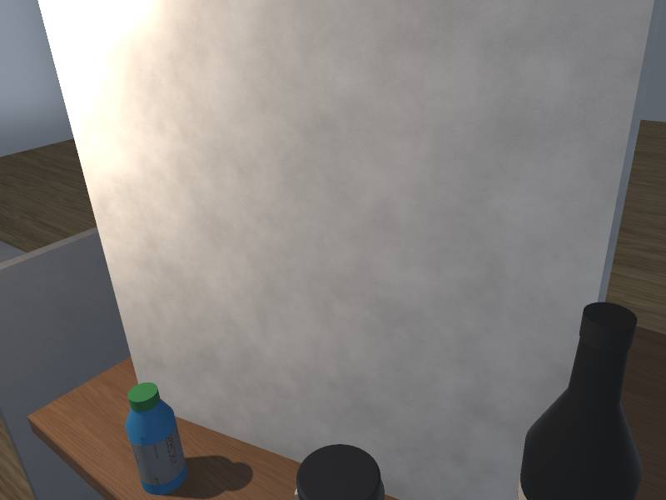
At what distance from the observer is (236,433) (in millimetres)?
666

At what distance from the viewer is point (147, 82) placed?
49.8 centimetres

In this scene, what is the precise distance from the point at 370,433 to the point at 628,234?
8.000 ft

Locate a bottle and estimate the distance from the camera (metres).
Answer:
(155, 441), 0.571 metres

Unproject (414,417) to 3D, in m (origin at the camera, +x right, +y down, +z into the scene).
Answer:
(0.077, 0.158, 0.523)

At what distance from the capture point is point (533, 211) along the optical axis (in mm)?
389

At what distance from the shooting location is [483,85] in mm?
369

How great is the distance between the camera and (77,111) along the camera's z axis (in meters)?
0.556

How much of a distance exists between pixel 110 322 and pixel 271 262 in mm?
459

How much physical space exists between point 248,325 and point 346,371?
0.114 metres

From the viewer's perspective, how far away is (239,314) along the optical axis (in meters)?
0.574

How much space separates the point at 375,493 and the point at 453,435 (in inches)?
4.54

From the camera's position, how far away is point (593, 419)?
1.166 ft

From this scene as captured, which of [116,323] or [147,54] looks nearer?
[147,54]

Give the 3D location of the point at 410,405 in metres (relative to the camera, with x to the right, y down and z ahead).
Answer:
(0.072, 0.145, 0.519)

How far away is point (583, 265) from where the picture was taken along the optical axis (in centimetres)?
38.9

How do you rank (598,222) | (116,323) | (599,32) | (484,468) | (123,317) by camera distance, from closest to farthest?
1. (599,32)
2. (598,222)
3. (484,468)
4. (123,317)
5. (116,323)

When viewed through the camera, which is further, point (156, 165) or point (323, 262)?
point (156, 165)
